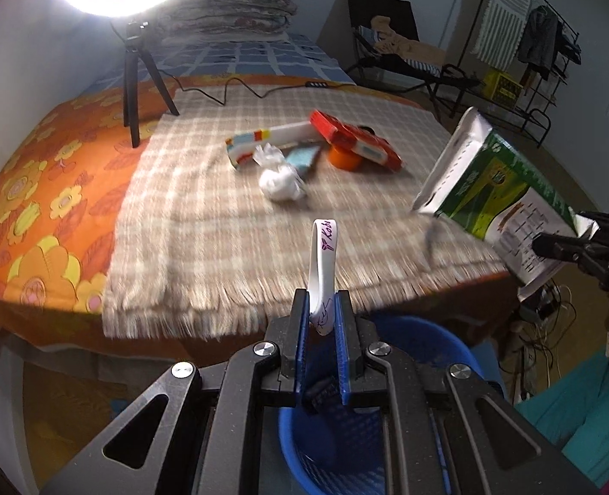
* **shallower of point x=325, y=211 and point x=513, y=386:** Point x=325, y=211.
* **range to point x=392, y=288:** 260 mm.
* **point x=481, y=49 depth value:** 1194 mm.
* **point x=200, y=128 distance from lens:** 379 mm.
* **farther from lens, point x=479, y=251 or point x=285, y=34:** Point x=285, y=34.
